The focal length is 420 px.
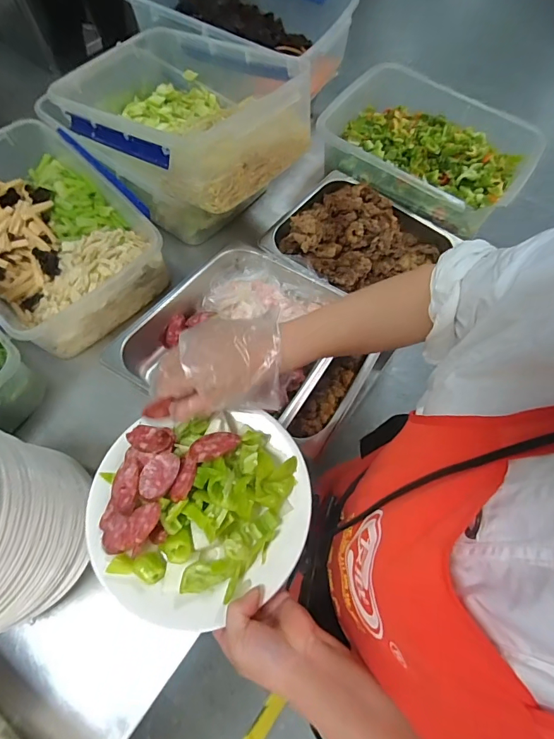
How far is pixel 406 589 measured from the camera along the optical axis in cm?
27.2

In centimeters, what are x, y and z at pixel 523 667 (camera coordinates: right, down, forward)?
(12.8, 15.2, 21.6)

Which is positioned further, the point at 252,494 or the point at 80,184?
the point at 80,184

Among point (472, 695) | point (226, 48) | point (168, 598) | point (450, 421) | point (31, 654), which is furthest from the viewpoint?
point (226, 48)

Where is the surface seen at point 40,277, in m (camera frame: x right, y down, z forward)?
(-0.458, -0.185, 0.832)

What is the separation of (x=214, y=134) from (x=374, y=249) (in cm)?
36.6

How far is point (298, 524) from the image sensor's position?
0.457 m

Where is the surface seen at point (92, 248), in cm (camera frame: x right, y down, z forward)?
(-34.4, -23.3, 79.4)

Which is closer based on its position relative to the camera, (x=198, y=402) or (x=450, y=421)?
(x=450, y=421)

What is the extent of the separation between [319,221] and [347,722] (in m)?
0.730

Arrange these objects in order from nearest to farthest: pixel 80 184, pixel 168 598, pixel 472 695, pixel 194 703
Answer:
pixel 472 695 → pixel 168 598 → pixel 80 184 → pixel 194 703

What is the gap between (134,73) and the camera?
900 millimetres

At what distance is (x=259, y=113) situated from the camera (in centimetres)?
63.2

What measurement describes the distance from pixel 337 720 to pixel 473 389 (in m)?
0.298

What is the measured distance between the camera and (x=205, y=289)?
748mm

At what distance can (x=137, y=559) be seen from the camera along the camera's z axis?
43.4cm

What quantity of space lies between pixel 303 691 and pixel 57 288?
74.6 cm

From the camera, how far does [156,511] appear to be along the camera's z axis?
1.402ft

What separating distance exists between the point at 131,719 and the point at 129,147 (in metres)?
0.857

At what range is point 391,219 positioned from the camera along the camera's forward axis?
0.802 m

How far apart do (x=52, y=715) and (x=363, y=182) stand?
3.414 ft

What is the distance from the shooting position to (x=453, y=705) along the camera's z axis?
264mm
